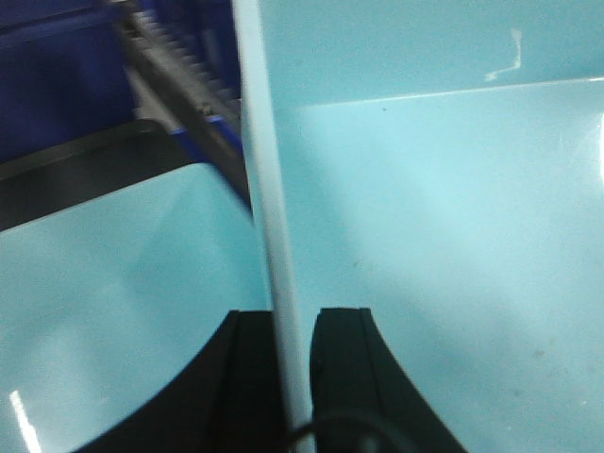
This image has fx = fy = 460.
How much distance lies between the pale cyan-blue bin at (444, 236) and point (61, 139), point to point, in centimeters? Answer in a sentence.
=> As the crow flies, the pale cyan-blue bin at (444, 236) to point (61, 139) is 52.8 cm.
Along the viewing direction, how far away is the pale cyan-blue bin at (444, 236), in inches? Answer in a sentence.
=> From where the picture was taken, the pale cyan-blue bin at (444, 236) is about 7.5 in away.
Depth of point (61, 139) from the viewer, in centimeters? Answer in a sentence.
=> Seen from the camera, point (61, 139) lies at a depth of 58.0 cm.
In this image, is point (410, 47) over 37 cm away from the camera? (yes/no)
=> no
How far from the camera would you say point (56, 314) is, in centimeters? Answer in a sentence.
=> The z-distance from the camera to point (56, 314) is 33.3 cm.
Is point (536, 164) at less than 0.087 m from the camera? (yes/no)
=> no
